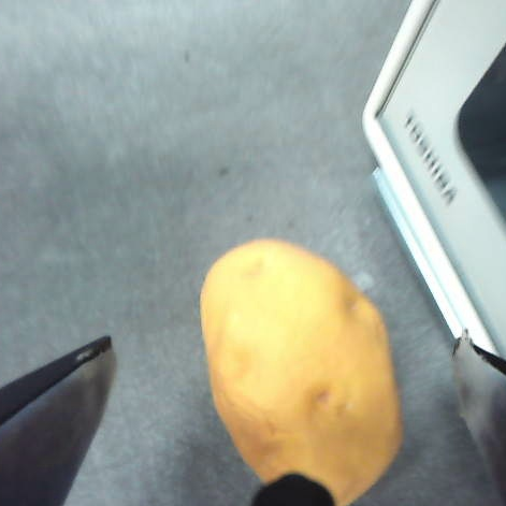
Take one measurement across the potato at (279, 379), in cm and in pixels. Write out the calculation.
Actual size ≈ 5.7 cm
Opposite edges: (212, 391), (391, 360)
Size in pixels = √((391 - 212)² + (391 - 360)²) = 182 px
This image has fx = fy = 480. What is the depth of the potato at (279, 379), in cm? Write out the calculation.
Depth = focal length × actual size / size in pixels = 480 × 5.7 / 182 = 15.0 cm
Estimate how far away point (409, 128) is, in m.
0.19
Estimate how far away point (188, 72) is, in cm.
24.6
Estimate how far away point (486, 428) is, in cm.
11.6
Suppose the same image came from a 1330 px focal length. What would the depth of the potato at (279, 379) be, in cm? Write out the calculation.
Depth = focal length × actual size / size in pixels = 1330 × 5.7 / 182 = 41.7 cm
